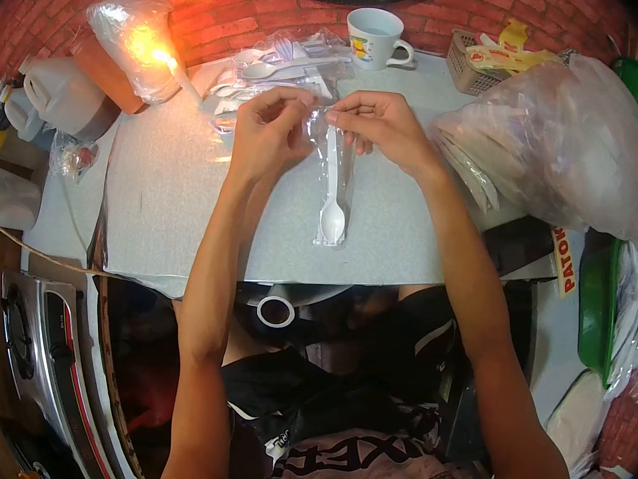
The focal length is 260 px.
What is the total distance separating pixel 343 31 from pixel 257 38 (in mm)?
159

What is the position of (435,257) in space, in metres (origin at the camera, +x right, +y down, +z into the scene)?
(0.164, 0.024, 0.336)

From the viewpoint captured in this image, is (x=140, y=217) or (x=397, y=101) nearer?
(x=397, y=101)

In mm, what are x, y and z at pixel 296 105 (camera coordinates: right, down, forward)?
(-23, -150, 259)

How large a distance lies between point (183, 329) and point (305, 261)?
190 mm

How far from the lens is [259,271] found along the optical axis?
34.5cm

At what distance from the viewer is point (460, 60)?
1.057ft

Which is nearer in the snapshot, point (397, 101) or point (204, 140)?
point (397, 101)

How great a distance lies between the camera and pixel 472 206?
1.106 ft

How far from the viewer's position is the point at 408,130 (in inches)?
10.00

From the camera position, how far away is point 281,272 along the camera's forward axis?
344 millimetres

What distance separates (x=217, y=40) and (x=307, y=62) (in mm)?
203

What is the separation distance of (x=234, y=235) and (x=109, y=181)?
33.7cm

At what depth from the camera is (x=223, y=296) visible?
0.308 meters

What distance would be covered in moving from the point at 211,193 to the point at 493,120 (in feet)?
1.361

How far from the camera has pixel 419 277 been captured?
0.333 m

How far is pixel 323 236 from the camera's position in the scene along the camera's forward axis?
0.336 m

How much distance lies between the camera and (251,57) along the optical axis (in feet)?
1.106

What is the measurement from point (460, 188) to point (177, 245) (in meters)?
0.438

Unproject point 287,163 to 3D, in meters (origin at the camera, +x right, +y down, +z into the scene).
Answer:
(-0.046, -0.112, 0.367)
